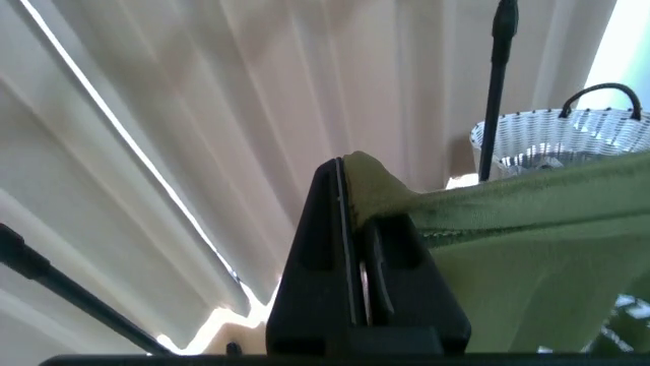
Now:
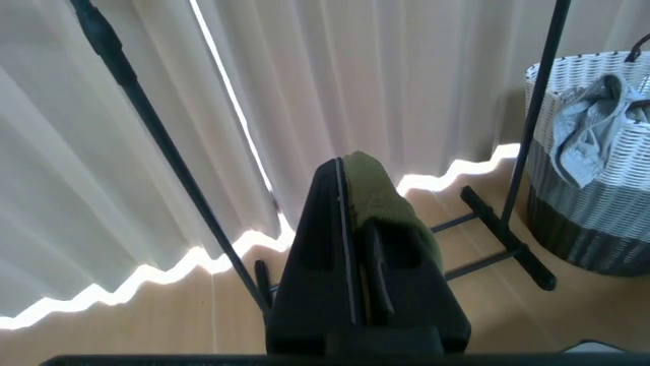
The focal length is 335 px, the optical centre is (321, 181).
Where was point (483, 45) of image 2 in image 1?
[428, 104]
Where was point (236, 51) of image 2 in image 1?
[172, 157]
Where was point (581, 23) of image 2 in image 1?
[515, 72]
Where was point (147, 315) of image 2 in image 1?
out of view
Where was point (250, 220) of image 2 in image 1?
[215, 300]
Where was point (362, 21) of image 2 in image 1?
[302, 107]
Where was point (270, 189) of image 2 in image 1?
[230, 270]
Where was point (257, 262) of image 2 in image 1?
[229, 346]
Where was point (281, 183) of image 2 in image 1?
[242, 263]
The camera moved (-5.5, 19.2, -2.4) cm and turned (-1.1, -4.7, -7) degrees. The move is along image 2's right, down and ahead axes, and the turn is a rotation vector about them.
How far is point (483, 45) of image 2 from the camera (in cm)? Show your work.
Match in image 1: (428, 104)
Lens distortion: small
Without the rotation = (428, 104) rotated by (1.1, 4.7, 7) degrees = (469, 111)
Parallax in y = 111 - 45 = 66 px
Pixels from centre = 111 - 181 = -70 px
Depth = (focal length * move down - pixels from centre * move ahead) / parallax = (335 * 19.2 - (-70) * (-2.4)) / 66 = (6432 - 168) / 66 = 6264 / 66 = 94.9 cm
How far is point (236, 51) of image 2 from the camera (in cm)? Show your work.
Match in image 1: (172, 157)
Lens distortion: small
Without the rotation = (172, 157) rotated by (1.1, 4.7, 7) degrees = (208, 136)
Parallax in y = 136 - 51 = 85 px
Pixels from centre = 136 - 181 = -45 px
Depth = (focal length * move down - pixels from centre * move ahead) / parallax = (335 * 19.2 - (-45) * (-2.4)) / 85 = (6432 - 108) / 85 = 6324 / 85 = 74.4 cm
